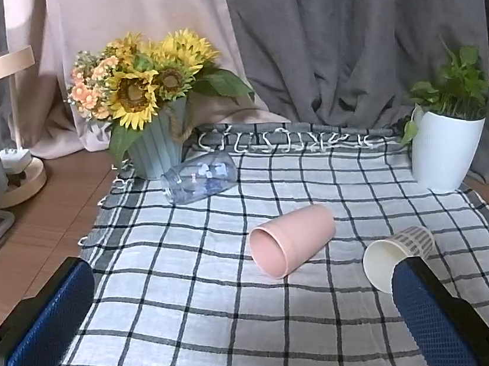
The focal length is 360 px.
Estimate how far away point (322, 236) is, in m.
0.471
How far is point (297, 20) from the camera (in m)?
0.657
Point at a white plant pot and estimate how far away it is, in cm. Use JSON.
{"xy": [445, 144], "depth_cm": 57.0}
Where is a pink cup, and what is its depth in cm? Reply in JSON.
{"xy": [288, 239], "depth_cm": 43.2}
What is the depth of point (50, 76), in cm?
77.6
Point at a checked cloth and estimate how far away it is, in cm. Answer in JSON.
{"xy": [196, 359], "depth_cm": 34.5}
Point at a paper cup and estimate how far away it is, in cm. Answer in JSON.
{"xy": [415, 242], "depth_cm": 41.6}
